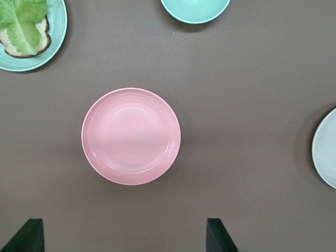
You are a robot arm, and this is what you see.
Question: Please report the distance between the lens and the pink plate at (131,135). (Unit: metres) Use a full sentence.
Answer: The range from the camera to the pink plate at (131,135) is 0.575 m.

